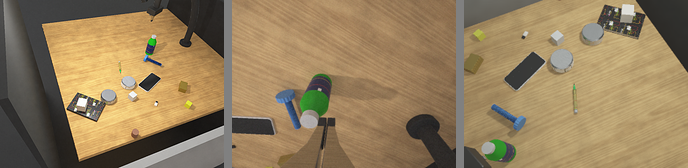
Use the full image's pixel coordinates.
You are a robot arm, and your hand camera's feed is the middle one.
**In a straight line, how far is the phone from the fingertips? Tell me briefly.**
The phone is 40.7 cm away.

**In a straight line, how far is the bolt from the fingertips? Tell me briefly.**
The bolt is 22.1 cm away.

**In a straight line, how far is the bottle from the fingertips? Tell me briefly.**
The bottle is 11.0 cm away.

